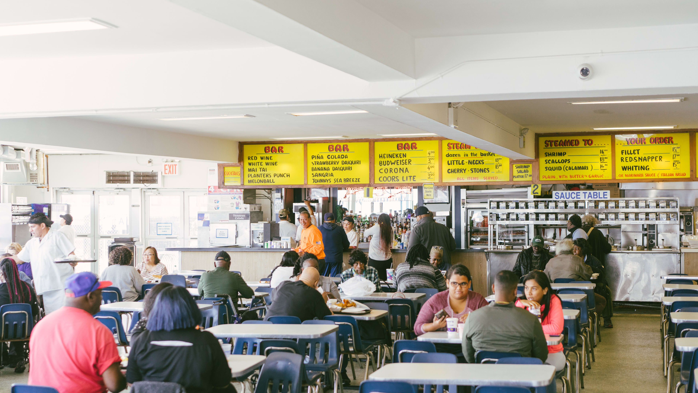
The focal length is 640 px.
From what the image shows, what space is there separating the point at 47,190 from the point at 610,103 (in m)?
11.2

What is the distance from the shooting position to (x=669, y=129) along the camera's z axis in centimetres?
962

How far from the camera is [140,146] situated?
8.83 meters

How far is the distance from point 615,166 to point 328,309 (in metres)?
6.42

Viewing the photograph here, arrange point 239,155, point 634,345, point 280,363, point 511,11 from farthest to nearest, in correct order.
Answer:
point 239,155, point 634,345, point 511,11, point 280,363

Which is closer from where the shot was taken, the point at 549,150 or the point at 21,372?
the point at 21,372

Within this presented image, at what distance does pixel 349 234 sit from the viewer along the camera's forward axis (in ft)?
34.9

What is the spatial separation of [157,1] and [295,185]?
6.89m

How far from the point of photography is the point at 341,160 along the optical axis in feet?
34.9

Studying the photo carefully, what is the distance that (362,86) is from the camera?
5195 millimetres

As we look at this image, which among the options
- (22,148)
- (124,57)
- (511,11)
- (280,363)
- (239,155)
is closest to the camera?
(280,363)

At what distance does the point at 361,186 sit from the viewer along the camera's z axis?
417 inches

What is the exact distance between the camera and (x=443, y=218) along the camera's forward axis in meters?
11.5

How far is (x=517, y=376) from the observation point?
126 inches

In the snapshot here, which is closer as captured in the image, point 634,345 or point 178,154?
point 634,345

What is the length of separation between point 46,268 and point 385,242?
4.71m

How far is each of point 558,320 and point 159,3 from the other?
11.7ft

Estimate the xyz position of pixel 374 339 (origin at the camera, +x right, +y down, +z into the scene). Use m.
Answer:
(0.23, 1.28, 5.71)

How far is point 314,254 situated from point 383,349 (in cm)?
188

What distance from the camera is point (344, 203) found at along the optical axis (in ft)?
40.6

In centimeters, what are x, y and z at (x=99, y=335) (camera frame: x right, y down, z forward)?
(-125, 70, 320)

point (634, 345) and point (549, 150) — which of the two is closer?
point (634, 345)

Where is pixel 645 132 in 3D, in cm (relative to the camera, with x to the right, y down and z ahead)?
(454, -97, 974)
